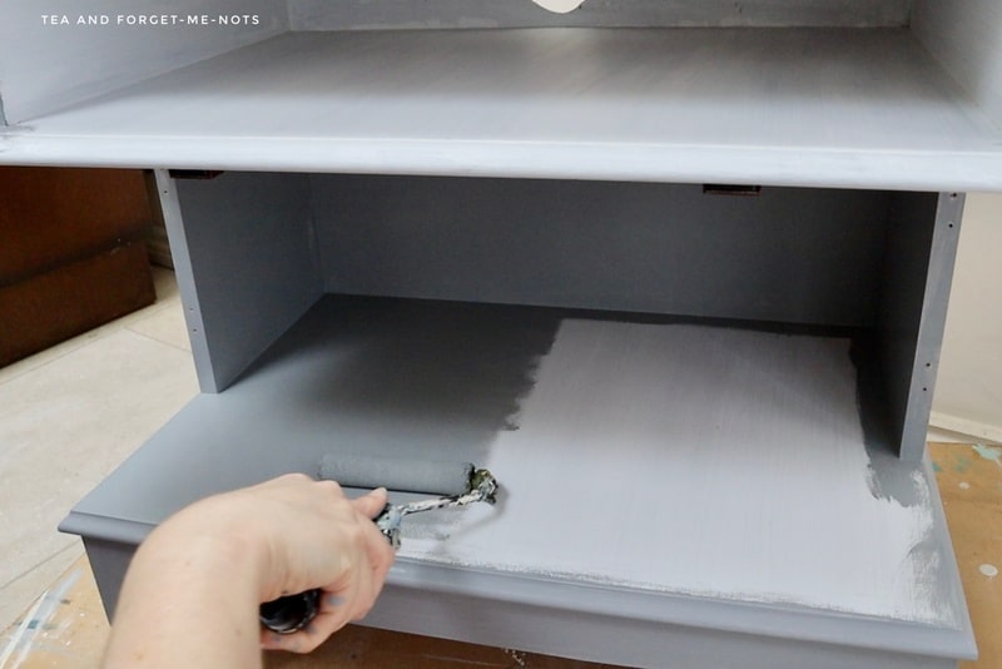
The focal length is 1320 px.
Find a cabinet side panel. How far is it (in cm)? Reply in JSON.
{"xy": [917, 308], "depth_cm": 89.6}
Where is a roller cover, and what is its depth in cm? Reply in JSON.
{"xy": [397, 474], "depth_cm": 93.5}
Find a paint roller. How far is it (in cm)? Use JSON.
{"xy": [392, 515], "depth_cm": 86.4}
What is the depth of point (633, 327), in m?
1.158
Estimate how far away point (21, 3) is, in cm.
85.0
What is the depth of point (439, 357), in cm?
112.1
